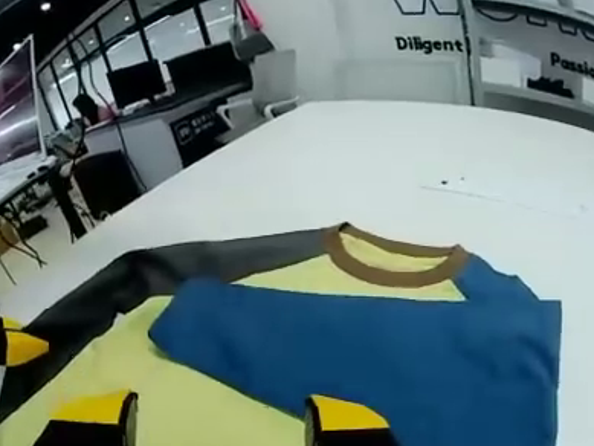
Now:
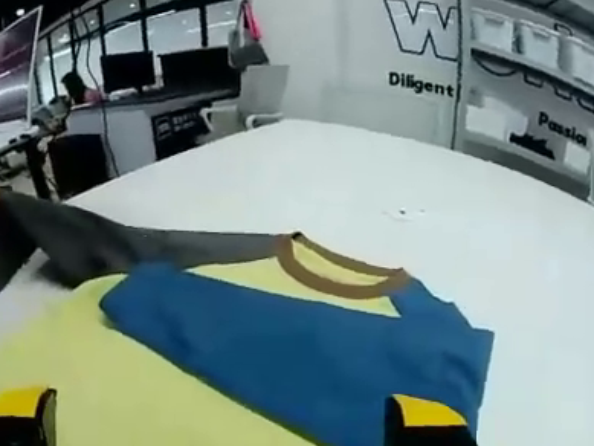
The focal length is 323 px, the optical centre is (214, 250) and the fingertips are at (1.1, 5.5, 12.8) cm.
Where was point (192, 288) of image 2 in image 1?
[244, 301]
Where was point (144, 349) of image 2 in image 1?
[199, 375]
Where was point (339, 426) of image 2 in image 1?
[421, 433]
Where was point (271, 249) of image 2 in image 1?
[320, 246]
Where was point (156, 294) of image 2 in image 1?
[206, 313]
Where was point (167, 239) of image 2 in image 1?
[209, 251]
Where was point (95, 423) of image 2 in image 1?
out of view
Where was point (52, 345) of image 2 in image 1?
[103, 384]
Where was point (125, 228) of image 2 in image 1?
[164, 247]
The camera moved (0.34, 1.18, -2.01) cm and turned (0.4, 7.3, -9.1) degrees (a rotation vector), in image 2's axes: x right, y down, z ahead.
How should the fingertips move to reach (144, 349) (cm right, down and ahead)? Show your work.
Same point in image 1: (199, 375)
Lens distortion: too large to triangulate
Depth by eye ≈ 23.3 cm
Right of the camera ≈ -5.3 cm
Down from the camera ≈ 7.5 cm
From the fingertips = (right, down, depth) - fingertips = (-5.3, 7.5, 23.3) - (1.1, 5.5, 12.8) = (-6.4, 2.0, 10.5) cm
Would closing now pinch that exact spot? no
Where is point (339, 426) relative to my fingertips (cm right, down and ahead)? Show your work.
Same point in image 1: (421, 433)
Lens distortion: too large to triangulate
Depth by eye ≈ 16.2 cm
Right of the camera ≈ 7.5 cm
Down from the camera ≈ 10.6 cm
From the fingertips = (right, down, depth) - fingertips = (7.5, 10.6, 16.2) - (1.1, 5.5, 12.8) = (6.4, 5.1, 3.4) cm
Would closing now pinch that exact spot? no
